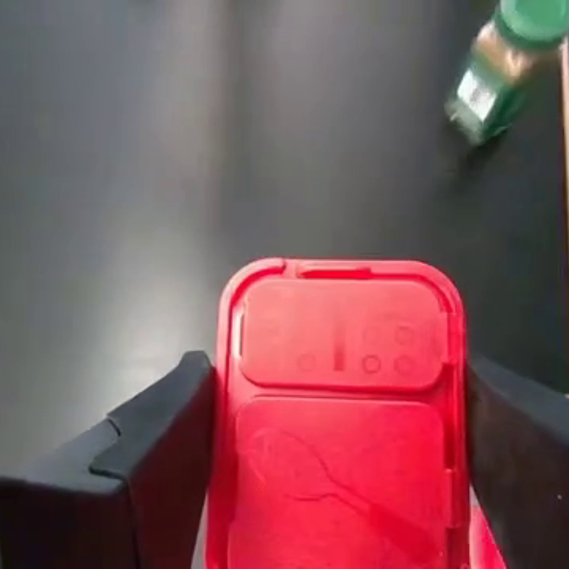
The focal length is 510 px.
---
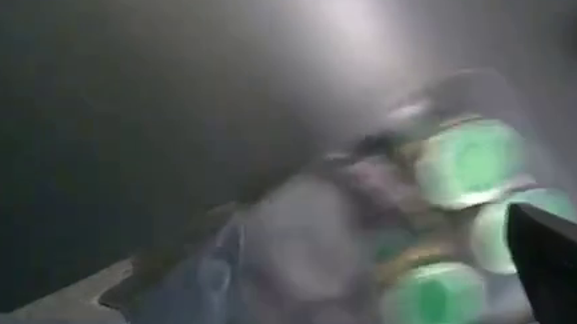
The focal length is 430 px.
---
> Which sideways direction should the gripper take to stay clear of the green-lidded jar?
left
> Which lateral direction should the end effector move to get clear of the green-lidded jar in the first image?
left
